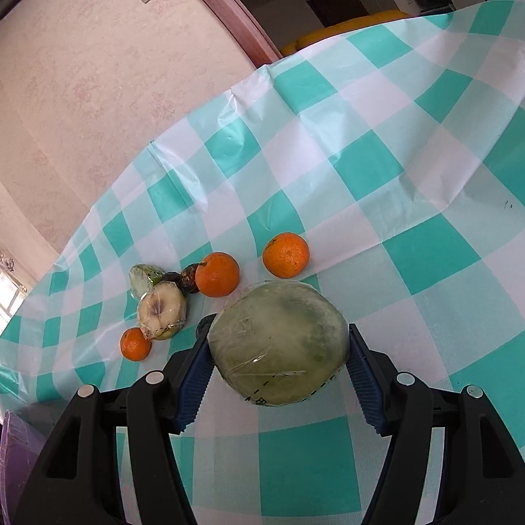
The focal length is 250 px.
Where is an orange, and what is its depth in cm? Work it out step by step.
Pixel: (286, 254)
Edge pixels: (270, 272), (302, 238)
Size in pixels = sqrt((302 - 270)^2 + (272 - 238)^2) = 47 px
Actual size ≈ 3.7 cm
Depth = focal length * actual size / size in pixels = 250 * 3.7 / 47 = 19.7 cm
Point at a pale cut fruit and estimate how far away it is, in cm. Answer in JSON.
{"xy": [162, 307], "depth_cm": 23.7}
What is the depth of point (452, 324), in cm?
11.1
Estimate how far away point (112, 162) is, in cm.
62.0
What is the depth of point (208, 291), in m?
0.230
